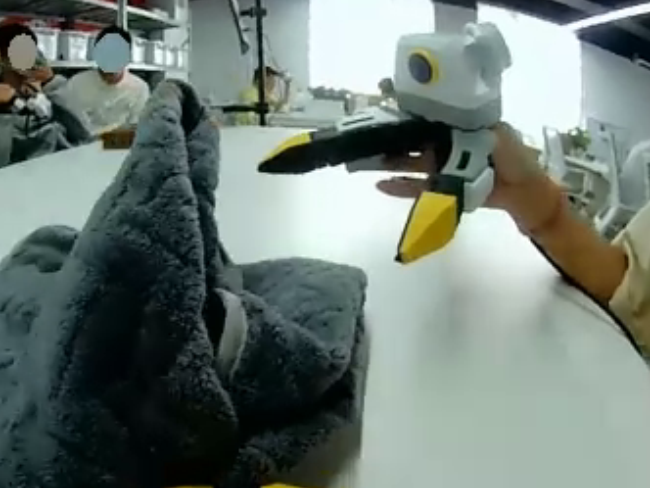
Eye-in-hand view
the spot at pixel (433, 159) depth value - 333 millimeters
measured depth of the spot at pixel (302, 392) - 144 millimeters
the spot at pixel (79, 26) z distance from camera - 3011 millimeters
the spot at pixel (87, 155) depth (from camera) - 963 millimeters
